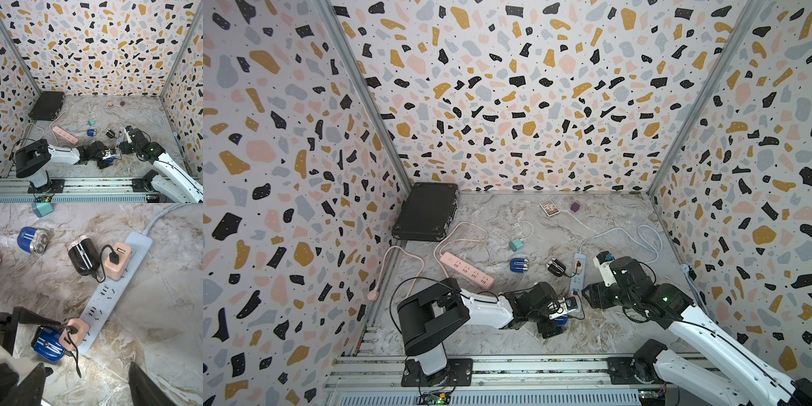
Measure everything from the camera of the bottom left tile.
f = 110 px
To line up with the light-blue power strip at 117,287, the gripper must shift right.
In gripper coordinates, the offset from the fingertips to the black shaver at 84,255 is 1 centimetre left, 7 centimetres up and 17 centimetres forward.
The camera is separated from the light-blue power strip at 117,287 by 20 centimetres.
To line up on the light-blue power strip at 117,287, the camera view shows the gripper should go up.
